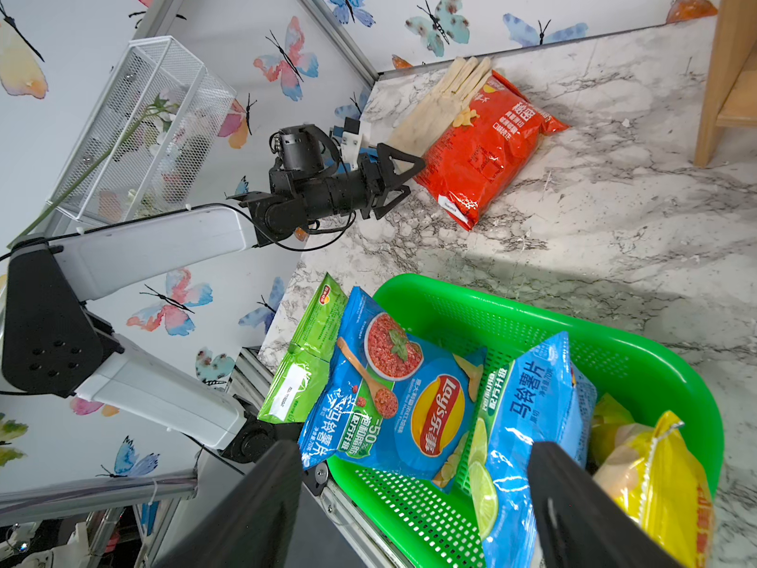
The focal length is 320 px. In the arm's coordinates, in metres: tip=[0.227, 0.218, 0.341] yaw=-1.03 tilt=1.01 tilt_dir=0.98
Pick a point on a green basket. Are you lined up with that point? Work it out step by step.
Green basket: at (648, 361)
Spot straight below the gripper: (575, 441)
Error right in the image: about 0.078 m
Error up in the image: about 0.059 m
Image right, in the arm's axes = (cos(yaw), sin(yaw)) = (cos(-1.03), sin(-1.03)) = (0.515, -0.857)
Image up, in the arm's axes = (-sin(yaw), cos(yaw)) = (0.857, 0.515)
Move = error right * image right + error up * image up = 0.078 * (0.515, -0.857) + 0.059 * (0.857, 0.515) = (0.091, -0.036) m
New position = tip + move = (0.227, 0.218) + (0.091, -0.036) = (0.318, 0.182) m
Length of the move = sqrt(0.091^2 + (-0.036)^2) = 0.098 m
Lined up (within 0.02 m)? 0.098 >= 0.02, so no
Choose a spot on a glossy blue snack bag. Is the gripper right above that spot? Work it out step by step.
Glossy blue snack bag: at (538, 403)
Spot straight below the gripper: (575, 441)
Error right in the image: about 0.006 m (measured parallel to the ground, though from here the point appears left of the landing spot)
Error up in the image: about 0.026 m
Image right, in the arm's axes = (cos(yaw), sin(yaw)) = (cos(-1.03), sin(-1.03)) = (0.515, -0.857)
Image up, in the arm's axes = (-sin(yaw), cos(yaw)) = (0.857, 0.515)
Move = error right * image right + error up * image up = 0.006 * (0.515, -0.857) + 0.026 * (0.857, 0.515) = (0.025, 0.008) m
New position = tip + move = (0.227, 0.218) + (0.025, 0.008) = (0.252, 0.226) m
Length of the move = sqrt(0.025^2 + 0.008^2) = 0.026 m
Lined up (within 0.02 m)? 0.026 >= 0.02, so no
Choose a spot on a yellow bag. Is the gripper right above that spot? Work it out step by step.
Yellow bag: at (651, 476)
Spot straight below the gripper: (575, 441)
Error right in the image: about 0.060 m
Error up in the image: about -0.010 m
Image right, in the arm's axes = (cos(yaw), sin(yaw)) = (cos(-1.03), sin(-1.03)) = (0.515, -0.857)
Image up, in the arm's axes = (-sin(yaw), cos(yaw)) = (0.857, 0.515)
Move = error right * image right + error up * image up = 0.060 * (0.515, -0.857) + (-0.010) * (0.857, 0.515) = (0.022, -0.057) m
New position = tip + move = (0.227, 0.218) + (0.022, -0.057) = (0.249, 0.161) m
Length of the move = sqrt(0.022^2 + (-0.057)^2) = 0.061 m
Lined up (within 0.02 m)? 0.061 >= 0.02, so no
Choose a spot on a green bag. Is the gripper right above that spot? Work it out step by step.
Green bag: at (301, 375)
Spot straight below the gripper: (575, 441)
Error right in the image: about -0.239 m
Error up in the image: about 0.059 m
Image right, in the arm's axes = (cos(yaw), sin(yaw)) = (cos(-1.03), sin(-1.03)) = (0.515, -0.857)
Image up, in the arm's axes = (-sin(yaw), cos(yaw)) = (0.857, 0.515)
Move = error right * image right + error up * image up = -0.239 * (0.515, -0.857) + 0.059 * (0.857, 0.515) = (-0.073, 0.235) m
New position = tip + move = (0.227, 0.218) + (-0.073, 0.235) = (0.154, 0.453) m
Length of the move = sqrt((-0.073)^2 + 0.235^2) = 0.246 m
Lined up (within 0.02 m)? 0.246 >= 0.02, so no
